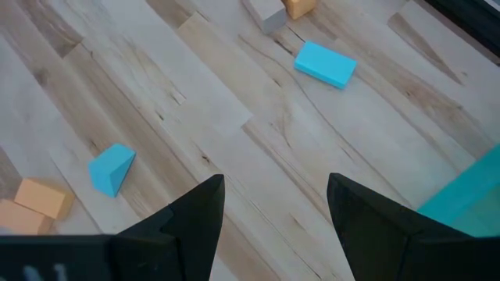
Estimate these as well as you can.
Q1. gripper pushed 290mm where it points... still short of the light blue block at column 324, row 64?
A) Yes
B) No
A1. B) No

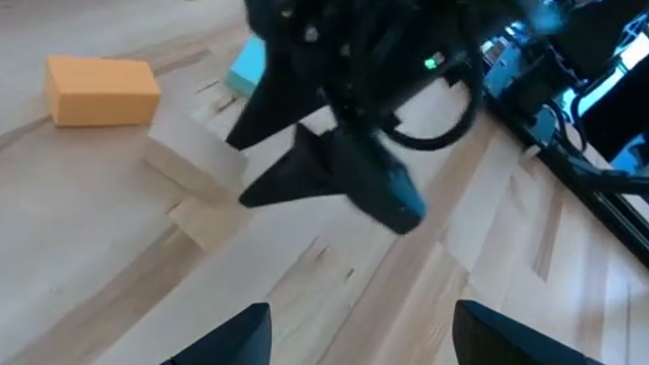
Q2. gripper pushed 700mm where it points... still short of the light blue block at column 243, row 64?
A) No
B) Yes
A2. A) No

